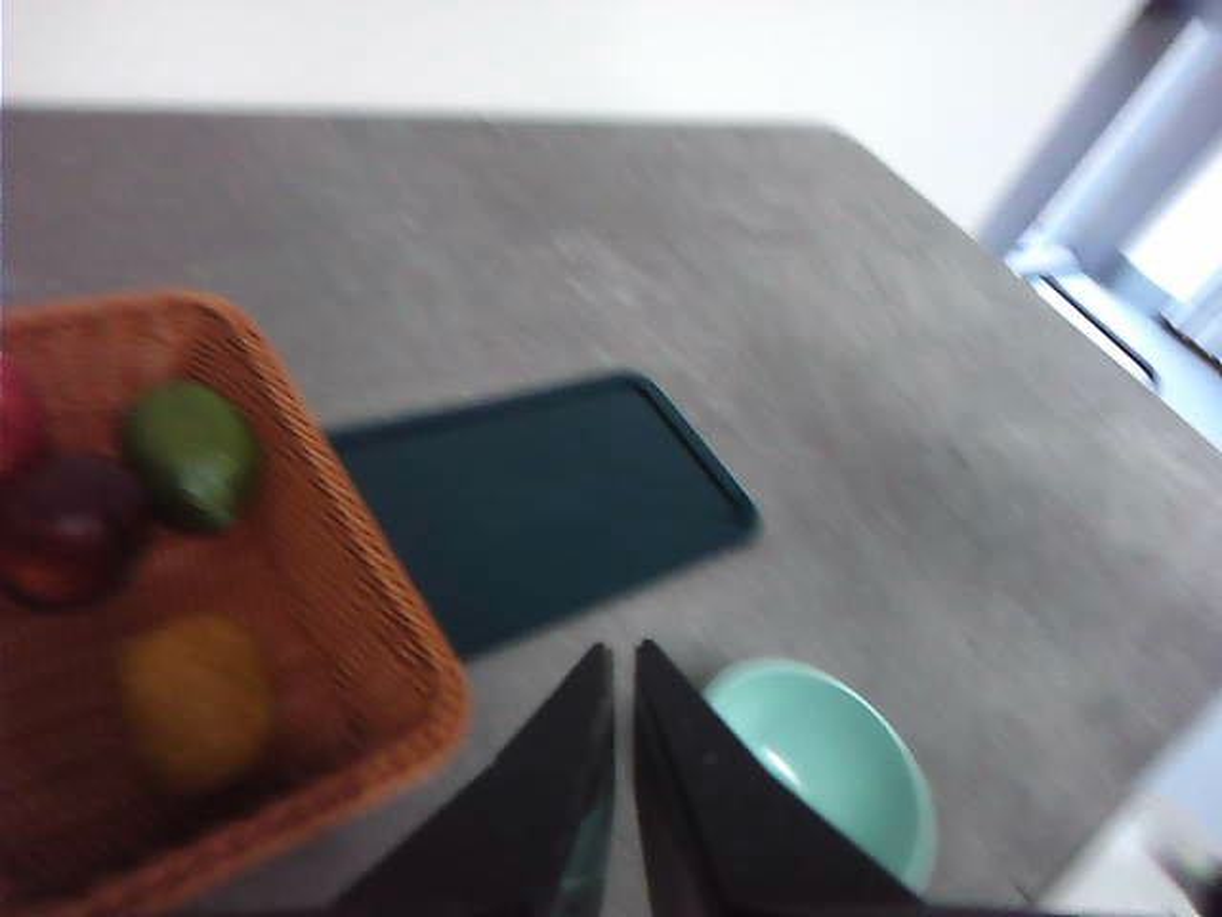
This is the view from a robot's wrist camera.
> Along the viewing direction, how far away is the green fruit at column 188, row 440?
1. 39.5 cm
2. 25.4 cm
1
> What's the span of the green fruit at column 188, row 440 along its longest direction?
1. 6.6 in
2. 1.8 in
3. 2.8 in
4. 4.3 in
3
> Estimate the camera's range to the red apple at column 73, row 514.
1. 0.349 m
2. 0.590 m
1
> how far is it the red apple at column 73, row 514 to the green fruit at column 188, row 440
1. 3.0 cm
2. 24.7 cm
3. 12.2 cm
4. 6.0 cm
4
